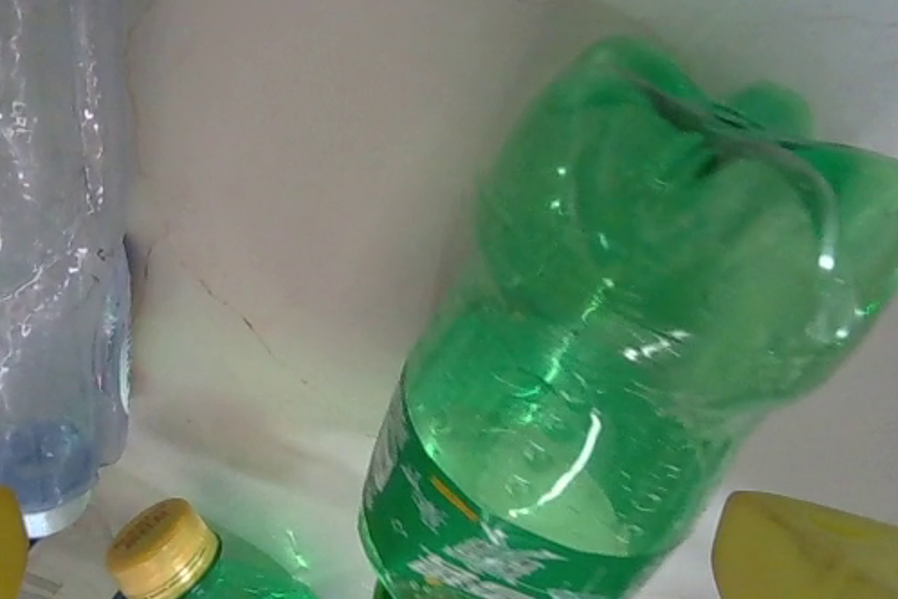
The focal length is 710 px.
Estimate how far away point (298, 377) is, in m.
0.201
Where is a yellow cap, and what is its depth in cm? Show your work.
Position in the image: (157, 558)
Opposite edges: (132, 520), (188, 588)
Apparent size = √((188 - 132)² + (588 - 520)²) = 88 px
True size ≈ 2.6 cm
Distance from the camera = focal length · true size / apparent size = 710 · 2.6 / 88 = 21.0 cm
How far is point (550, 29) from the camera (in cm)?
13.4
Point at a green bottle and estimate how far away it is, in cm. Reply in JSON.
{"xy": [682, 260], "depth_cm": 10.6}
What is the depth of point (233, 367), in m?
0.209
